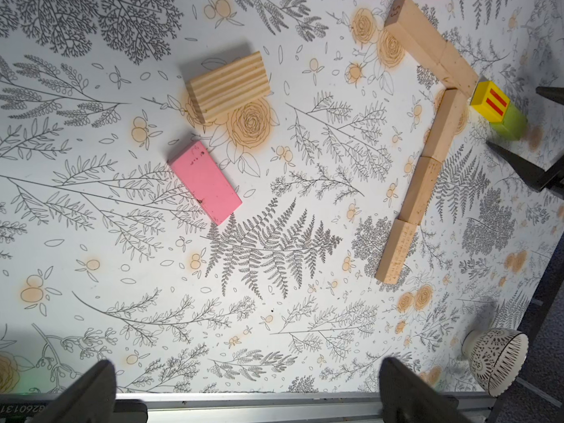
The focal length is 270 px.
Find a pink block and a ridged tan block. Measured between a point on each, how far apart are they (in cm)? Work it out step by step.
Pink block: at (195, 166), depth ≈ 20.4 cm
Ridged tan block: at (233, 84), depth ≈ 20.1 cm
Difference in the image plane ≈ 6.3 cm
Depth difference = 20.4 − 20.1 = 0.3 cm
Total distance = √(difference in the image plane² + depth difference²) = √(6.3² + 0.3²) = 6.3 cm
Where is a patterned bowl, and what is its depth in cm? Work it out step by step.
Pixel: (493, 348)
Edges: (478, 382), (505, 328)
Apparent span = √((505 − 478)² + (382 − 328)²) = 60 px
Actual span ≈ 9.5 cm
Distance = focal length × actual span / apparent span = 270 × 9.5 / 60 = 42.8 cm
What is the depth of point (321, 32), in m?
0.236
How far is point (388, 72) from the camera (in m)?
0.277
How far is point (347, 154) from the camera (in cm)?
28.1
